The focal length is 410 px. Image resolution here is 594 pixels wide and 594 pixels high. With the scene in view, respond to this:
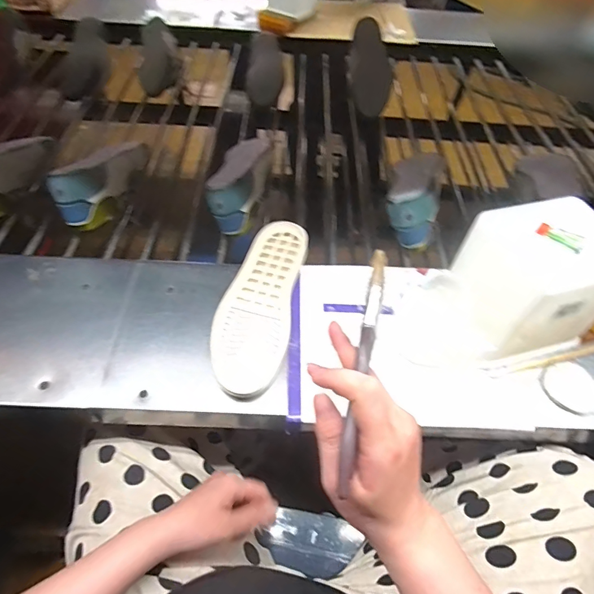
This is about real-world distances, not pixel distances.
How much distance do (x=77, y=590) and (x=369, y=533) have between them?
283mm

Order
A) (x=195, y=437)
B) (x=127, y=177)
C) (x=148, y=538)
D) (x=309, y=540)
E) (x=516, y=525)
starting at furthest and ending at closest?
1. (x=127, y=177)
2. (x=195, y=437)
3. (x=309, y=540)
4. (x=516, y=525)
5. (x=148, y=538)

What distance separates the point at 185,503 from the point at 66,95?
955 millimetres

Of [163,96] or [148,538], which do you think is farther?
[163,96]

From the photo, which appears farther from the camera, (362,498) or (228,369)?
(228,369)

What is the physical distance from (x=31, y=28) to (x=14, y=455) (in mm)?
1089

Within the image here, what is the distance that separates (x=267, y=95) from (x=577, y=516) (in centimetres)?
99.9

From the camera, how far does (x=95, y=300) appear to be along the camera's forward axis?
0.57 meters

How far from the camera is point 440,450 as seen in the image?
0.67 meters

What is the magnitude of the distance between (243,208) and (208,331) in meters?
0.24

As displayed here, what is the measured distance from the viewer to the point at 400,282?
61.7 cm

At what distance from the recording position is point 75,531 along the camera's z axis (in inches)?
19.07

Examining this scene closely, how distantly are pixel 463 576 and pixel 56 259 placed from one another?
24.83 inches

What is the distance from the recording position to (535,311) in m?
0.47

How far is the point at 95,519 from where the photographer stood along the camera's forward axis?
0.48m

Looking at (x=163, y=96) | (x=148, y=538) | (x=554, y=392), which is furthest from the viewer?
(x=163, y=96)

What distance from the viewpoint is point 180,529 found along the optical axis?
1.378 ft

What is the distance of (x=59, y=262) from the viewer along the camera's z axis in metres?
0.61

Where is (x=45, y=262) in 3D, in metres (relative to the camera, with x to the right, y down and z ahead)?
(-0.374, -0.051, 0.611)

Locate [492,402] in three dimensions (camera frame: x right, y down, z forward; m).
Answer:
(0.246, 0.134, 0.519)

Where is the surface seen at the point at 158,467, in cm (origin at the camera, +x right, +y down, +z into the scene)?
(-18.1, 22.2, 53.7)

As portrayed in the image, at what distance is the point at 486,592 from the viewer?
0.28 meters

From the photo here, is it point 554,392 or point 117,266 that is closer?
point 554,392
